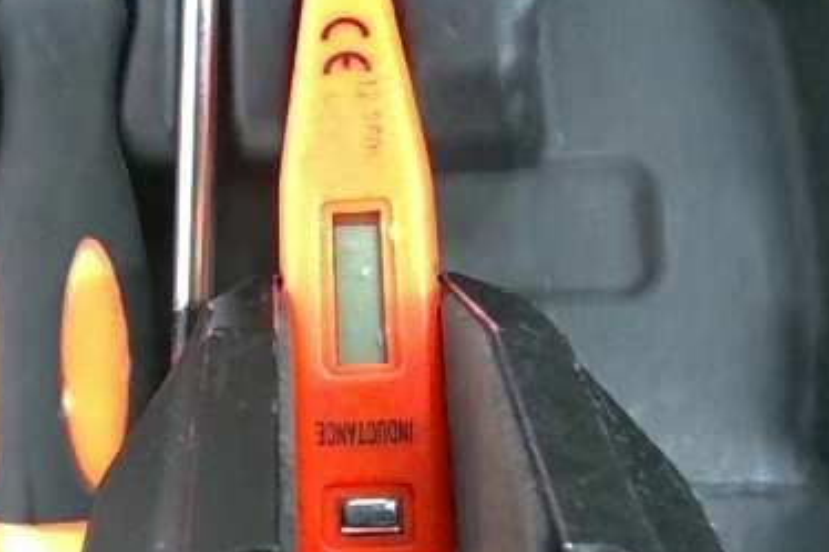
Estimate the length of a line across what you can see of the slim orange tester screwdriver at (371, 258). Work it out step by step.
Real size ~ 1.7 cm
Opposite edges: (280, 261), (437, 256)
Size in pixels = sqrt((437 - 280)**2 + (261 - 256)**2) = 157 px
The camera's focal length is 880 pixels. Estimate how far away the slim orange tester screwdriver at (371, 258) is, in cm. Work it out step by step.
Distance from the camera = focal length * real size / size in pixels = 880 * 1.7 / 157 = 9.5 cm
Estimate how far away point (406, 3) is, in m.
0.11
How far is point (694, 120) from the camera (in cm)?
11.5
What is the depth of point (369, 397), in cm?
8.7
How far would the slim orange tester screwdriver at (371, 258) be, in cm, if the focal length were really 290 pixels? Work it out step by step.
Distance from the camera = focal length * real size / size in pixels = 290 * 1.7 / 157 = 3.1 cm
